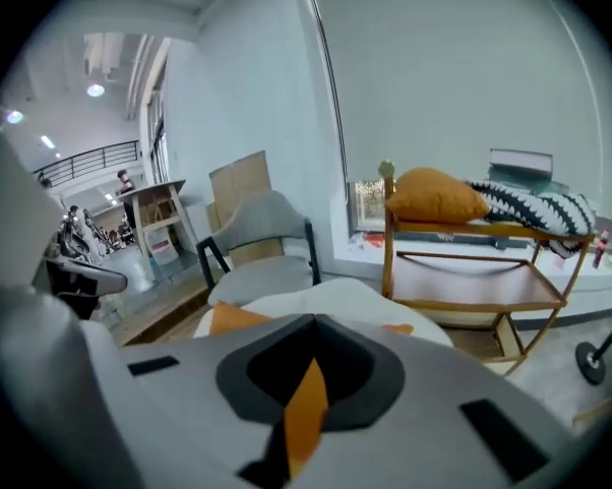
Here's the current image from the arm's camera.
Question: At what distance from the camera does the orange pillow at x=435, y=195 appear? Answer in a sentence.
Answer: The range from the camera to the orange pillow at x=435, y=195 is 0.213 meters.

Question: quick check: the spot at x=278, y=208 or the spot at x=200, y=139 closer to cam? Answer in a sentence.
Answer: In the comparison between the spot at x=278, y=208 and the spot at x=200, y=139, the closer to the camera is the spot at x=278, y=208.

Question: Quick one: depth of the spot at x=349, y=311? Answer in a sentence.
Answer: The camera sees the spot at x=349, y=311 at a depth of 0.372 meters.

Question: Is the spot at x=309, y=154 set back farther from the camera than the spot at x=249, y=303?
Answer: yes

Question: How far from the camera would you say the spot at x=441, y=261 is? Answer in a sentence.
Answer: The spot at x=441, y=261 lies at roughly 0.481 meters from the camera.

Question: Checking: how far is the spot at x=428, y=248 from my camera right now? Tell me briefly.
Answer: The depth at the spot at x=428, y=248 is 0.674 meters.

